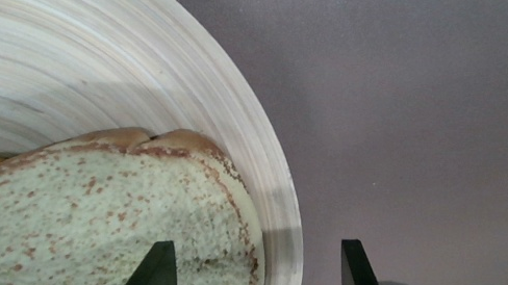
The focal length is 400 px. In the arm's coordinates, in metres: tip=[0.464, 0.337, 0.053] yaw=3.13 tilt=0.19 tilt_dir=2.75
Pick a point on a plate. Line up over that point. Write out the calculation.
Plate: pixel (70, 46)
Going straight down, the gripper lands at: (256, 250)
Gap right in the picture ≈ -0.068 m
Gap up in the picture ≈ 0.085 m
Picture right, in the arm's axes = (cos(yaw), sin(yaw)) = (cos(3.13), sin(3.13)) = (-1.000, 0.012)
Picture up, in the arm's axes = (-sin(yaw), cos(yaw)) = (-0.012, -1.000)
Move = gap right · picture right + gap up · picture up = -0.068 · (-1.000, 0.012) + 0.085 · (-0.012, -1.000) = (0.067, -0.086) m
Target = tip + move = (0.464, 0.337) + (0.067, -0.086) = (0.531, 0.251) m
Length of the move = √(0.067² + (-0.086)²) = 0.109 m
Lined up already (within 0.02 m)? 0.109 ≥ 0.02, so no
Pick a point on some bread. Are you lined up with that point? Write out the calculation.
Bread: pixel (54, 223)
Going straight down, the gripper lands at: (256, 250)
Gap right in the picture ≈ -0.077 m
Gap up in the picture ≈ 0.019 m
Picture right, in the arm's axes = (cos(yaw), sin(yaw)) = (cos(3.13), sin(3.13)) = (-1.000, 0.012)
Picture up, in the arm's axes = (-sin(yaw), cos(yaw)) = (-0.012, -1.000)
Move = gap right · picture right + gap up · picture up = -0.077 · (-1.000, 0.012) + 0.019 · (-0.012, -1.000) = (0.077, -0.020) m
Target = tip + move = (0.464, 0.337) + (0.077, -0.020) = (0.541, 0.317) m
Length of the move = √(0.077² + (-0.020)²) = 0.080 m
Lined up (within 0.02 m)? 0.080 ≥ 0.02, so no
